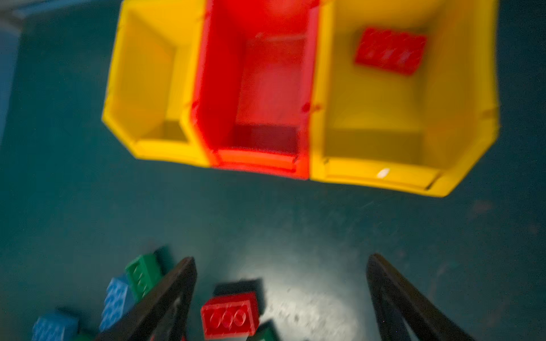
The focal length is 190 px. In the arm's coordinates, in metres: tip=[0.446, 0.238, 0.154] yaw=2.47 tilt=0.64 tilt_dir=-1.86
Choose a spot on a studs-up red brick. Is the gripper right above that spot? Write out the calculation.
Studs-up red brick: at (230, 315)
Where the gripper would land: (303, 218)
Gap right in the picture ~ -0.088 m
Gap up in the picture ~ -0.106 m
Picture right, in the arm's axes = (cos(yaw), sin(yaw)) = (cos(2.47), sin(2.47)) = (-0.783, 0.622)
Picture up, in the arm's axes = (-sin(yaw), cos(yaw)) = (-0.622, -0.783)
Move = gap right * picture right + gap up * picture up = -0.088 * (-0.783, 0.622) + (-0.106) * (-0.622, -0.783) = (0.135, 0.028) m
Target = tip + move = (0.446, 0.238) + (0.135, 0.028) = (0.581, 0.266) m
Length of the move = sqrt(0.135**2 + 0.028**2) = 0.138 m
Lined up (within 0.02 m)? 0.138 >= 0.02, so no
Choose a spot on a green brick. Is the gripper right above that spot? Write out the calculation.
Green brick: at (143, 271)
Where the gripper would land: (303, 218)
Gap right in the picture ~ -0.216 m
Gap up in the picture ~ -0.071 m
Picture right, in the arm's axes = (cos(yaw), sin(yaw)) = (cos(2.47), sin(2.47)) = (-0.783, 0.622)
Picture up, in the arm's axes = (-sin(yaw), cos(yaw)) = (-0.622, -0.783)
Move = gap right * picture right + gap up * picture up = -0.216 * (-0.783, 0.622) + (-0.071) * (-0.622, -0.783) = (0.213, -0.079) m
Target = tip + move = (0.446, 0.238) + (0.213, -0.079) = (0.659, 0.159) m
Length of the move = sqrt(0.213**2 + (-0.079)**2) = 0.227 m
Lined up (within 0.02 m)? 0.227 >= 0.02, so no
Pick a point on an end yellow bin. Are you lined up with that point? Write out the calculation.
End yellow bin: at (402, 133)
Where the gripper would land: (303, 218)
Gap right in the picture ~ 0.107 m
Gap up in the picture ~ 0.087 m
Picture right, in the arm's axes = (cos(yaw), sin(yaw)) = (cos(2.47), sin(2.47)) = (-0.783, 0.622)
Picture up, in the arm's axes = (-sin(yaw), cos(yaw)) = (-0.622, -0.783)
Move = gap right * picture right + gap up * picture up = 0.107 * (-0.783, 0.622) + 0.087 * (-0.622, -0.783) = (-0.138, -0.002) m
Target = tip + move = (0.446, 0.238) + (-0.138, -0.002) = (0.308, 0.236) m
Length of the move = sqrt((-0.138)**2 + (-0.002)**2) = 0.138 m
Lined up (within 0.02 m)? 0.138 >= 0.02, so no
